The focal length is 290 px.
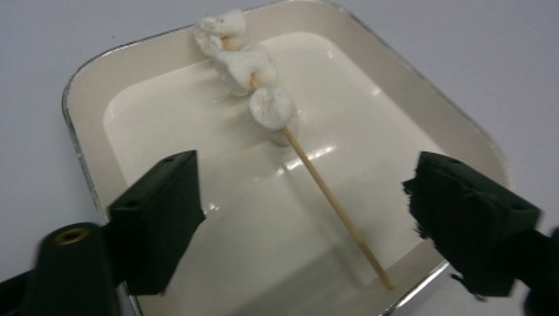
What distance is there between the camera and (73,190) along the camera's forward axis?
116mm

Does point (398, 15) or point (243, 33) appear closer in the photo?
point (243, 33)

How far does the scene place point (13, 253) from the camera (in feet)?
0.338

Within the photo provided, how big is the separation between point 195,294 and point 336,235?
0.057m

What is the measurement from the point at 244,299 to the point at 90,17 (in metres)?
0.183

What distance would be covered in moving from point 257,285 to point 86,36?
6.54 inches

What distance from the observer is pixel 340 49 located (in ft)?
0.555

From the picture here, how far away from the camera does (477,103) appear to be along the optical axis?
16.3cm

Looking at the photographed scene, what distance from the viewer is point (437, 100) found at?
136 millimetres

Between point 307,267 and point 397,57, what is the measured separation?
0.113m

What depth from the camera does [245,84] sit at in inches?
5.10

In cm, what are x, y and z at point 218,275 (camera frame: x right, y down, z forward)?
(-2.2, 4.3, 10.4)

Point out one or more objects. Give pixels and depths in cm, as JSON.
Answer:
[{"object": "skewer", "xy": [330, 198], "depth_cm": 12.0}, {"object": "white tray", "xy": [86, 99], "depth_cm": 12.5}]

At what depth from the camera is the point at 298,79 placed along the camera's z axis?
0.157 m

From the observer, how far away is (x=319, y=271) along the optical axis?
0.354 feet

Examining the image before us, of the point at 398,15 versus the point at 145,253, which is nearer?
the point at 145,253

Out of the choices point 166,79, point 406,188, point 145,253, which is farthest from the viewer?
point 166,79

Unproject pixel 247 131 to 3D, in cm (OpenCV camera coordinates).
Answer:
(-1.5, -1.3, 13.7)
